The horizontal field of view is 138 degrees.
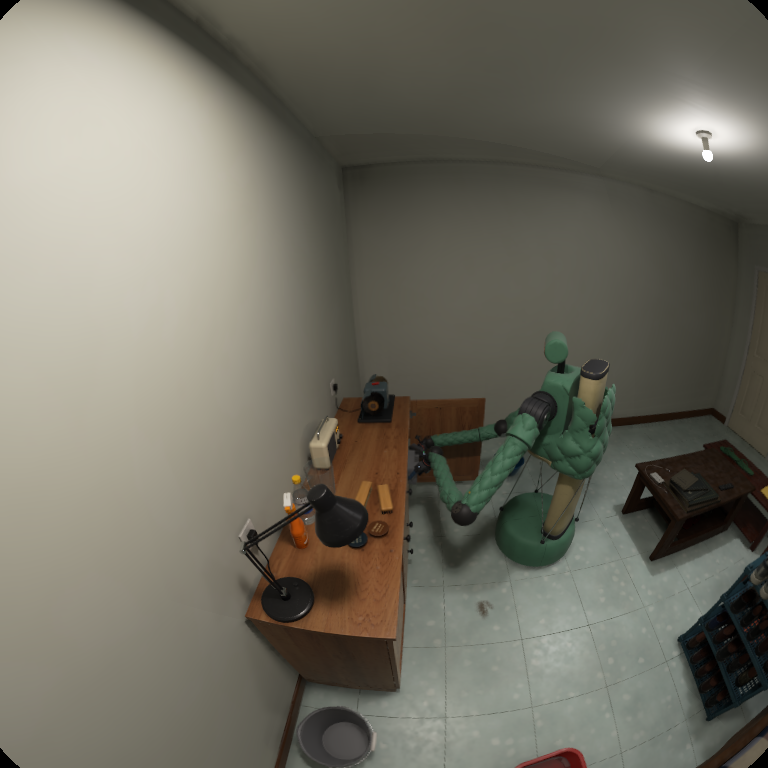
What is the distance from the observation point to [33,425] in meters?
0.260

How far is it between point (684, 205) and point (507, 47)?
9.923ft

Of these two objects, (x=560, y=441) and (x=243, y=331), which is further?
(x=560, y=441)

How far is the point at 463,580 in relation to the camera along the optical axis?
1.588 meters

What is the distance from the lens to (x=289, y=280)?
1.308 m

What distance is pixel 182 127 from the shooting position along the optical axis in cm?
50.3

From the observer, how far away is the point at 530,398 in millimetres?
1332

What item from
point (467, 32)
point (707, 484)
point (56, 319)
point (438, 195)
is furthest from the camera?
point (438, 195)

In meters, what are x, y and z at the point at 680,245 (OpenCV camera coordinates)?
(3.064, -1.431, 2.051)

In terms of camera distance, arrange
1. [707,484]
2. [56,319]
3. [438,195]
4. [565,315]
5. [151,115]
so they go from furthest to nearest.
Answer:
1. [565,315]
2. [438,195]
3. [707,484]
4. [151,115]
5. [56,319]

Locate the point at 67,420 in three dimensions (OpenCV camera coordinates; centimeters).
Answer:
(-50.7, 5.8, 32.9)

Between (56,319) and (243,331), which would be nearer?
(56,319)

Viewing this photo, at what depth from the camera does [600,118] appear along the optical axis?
0.991 metres

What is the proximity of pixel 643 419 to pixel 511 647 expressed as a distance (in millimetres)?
3025

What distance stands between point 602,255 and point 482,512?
2460 millimetres

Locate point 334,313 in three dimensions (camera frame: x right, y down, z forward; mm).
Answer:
(-330, -470, 2077)

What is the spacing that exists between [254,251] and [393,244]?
1.713 metres

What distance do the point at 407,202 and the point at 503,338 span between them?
1.430 meters

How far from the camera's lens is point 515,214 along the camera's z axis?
2.250 m

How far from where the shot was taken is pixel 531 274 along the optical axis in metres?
2.430

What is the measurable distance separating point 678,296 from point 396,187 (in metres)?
3.084

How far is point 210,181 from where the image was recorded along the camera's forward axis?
2.221 ft
